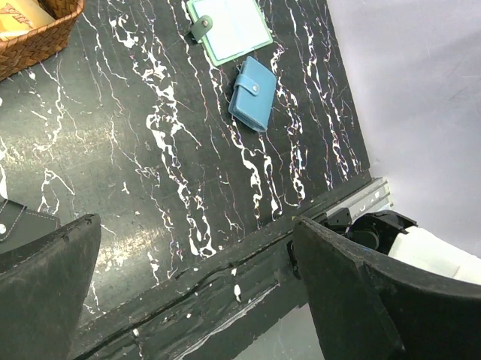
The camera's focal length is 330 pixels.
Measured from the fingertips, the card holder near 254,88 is 42.1 cm away.
